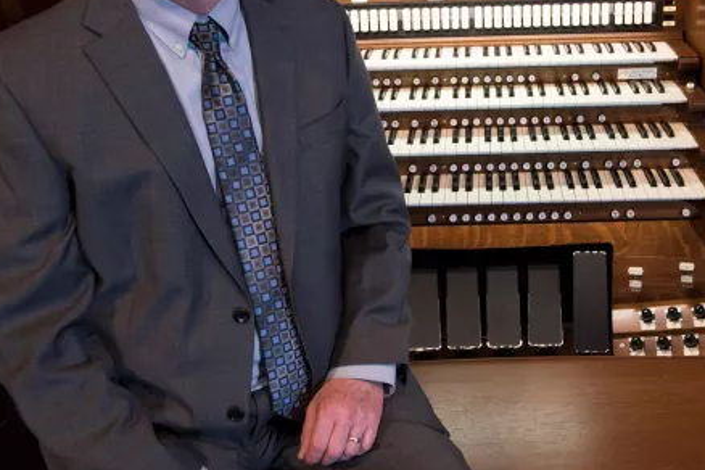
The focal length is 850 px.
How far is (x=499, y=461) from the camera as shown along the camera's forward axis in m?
1.55

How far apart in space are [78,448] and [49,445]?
0.18 feet

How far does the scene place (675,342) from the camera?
258cm

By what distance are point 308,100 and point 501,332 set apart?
1.23 metres

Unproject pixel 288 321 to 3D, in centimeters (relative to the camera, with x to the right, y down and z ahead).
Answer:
(-11, 15, 156)

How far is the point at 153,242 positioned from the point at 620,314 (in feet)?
5.32

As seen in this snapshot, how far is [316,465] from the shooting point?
5.10 feet

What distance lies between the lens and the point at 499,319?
2493mm

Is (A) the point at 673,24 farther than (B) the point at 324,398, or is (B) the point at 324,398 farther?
(A) the point at 673,24

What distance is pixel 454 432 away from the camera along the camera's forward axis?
1.64 m

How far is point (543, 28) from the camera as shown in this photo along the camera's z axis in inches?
90.9

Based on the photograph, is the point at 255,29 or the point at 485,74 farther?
the point at 485,74

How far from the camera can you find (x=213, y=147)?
1444 millimetres

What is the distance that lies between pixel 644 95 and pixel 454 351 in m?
0.93

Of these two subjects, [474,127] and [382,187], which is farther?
[474,127]

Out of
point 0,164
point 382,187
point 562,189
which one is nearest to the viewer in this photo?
point 0,164

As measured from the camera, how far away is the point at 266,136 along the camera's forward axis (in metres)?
1.47

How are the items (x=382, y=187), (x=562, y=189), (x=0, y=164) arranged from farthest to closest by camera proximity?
(x=562, y=189) → (x=382, y=187) → (x=0, y=164)

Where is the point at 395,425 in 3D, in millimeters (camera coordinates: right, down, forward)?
(80, 337, 1548)

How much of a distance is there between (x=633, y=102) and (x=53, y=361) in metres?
1.51

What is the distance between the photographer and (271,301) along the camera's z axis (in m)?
1.53

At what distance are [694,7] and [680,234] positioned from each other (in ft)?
2.26

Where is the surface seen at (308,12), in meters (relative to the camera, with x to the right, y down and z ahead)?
(-0.08, -0.41, 1.55)
